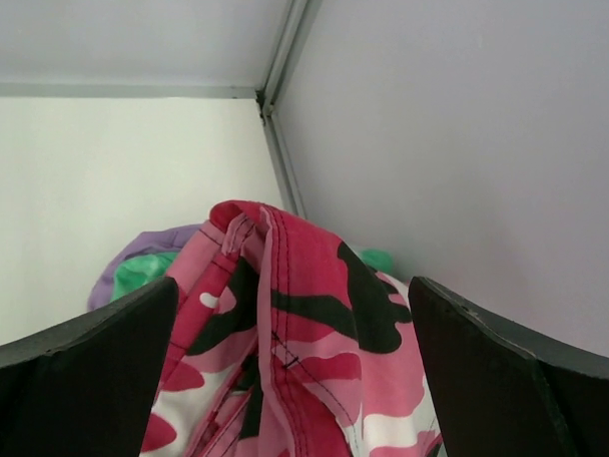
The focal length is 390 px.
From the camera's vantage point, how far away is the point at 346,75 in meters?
0.448

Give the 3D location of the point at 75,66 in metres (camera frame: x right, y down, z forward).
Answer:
(-0.297, -0.210, 0.504)

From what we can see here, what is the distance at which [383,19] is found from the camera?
373 mm

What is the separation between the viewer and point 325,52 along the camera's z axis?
1.588 feet

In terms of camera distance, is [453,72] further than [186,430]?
Yes

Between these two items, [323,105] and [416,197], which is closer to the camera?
[416,197]

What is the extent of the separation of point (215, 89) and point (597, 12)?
1.626 feet

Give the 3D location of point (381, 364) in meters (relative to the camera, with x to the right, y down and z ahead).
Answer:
(0.050, 0.089, 0.257)

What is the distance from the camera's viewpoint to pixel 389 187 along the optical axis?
400mm

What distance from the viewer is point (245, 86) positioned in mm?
623

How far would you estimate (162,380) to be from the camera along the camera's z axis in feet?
0.693

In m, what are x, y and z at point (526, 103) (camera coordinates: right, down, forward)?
(0.143, -0.081, 0.252)

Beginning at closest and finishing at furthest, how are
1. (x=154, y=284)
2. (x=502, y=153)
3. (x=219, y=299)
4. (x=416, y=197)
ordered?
(x=154, y=284) → (x=219, y=299) → (x=502, y=153) → (x=416, y=197)

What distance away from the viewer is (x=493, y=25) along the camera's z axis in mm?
267

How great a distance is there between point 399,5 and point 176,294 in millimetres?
330

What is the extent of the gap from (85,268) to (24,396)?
40.9 cm

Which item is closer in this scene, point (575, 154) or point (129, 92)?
point (575, 154)

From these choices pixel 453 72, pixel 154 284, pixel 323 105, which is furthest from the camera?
pixel 323 105

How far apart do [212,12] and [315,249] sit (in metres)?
0.404

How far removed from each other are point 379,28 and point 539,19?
0.174 m

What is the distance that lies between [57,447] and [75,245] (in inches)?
16.29

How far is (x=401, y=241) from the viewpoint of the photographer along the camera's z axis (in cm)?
39.1

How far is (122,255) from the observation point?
0.846ft
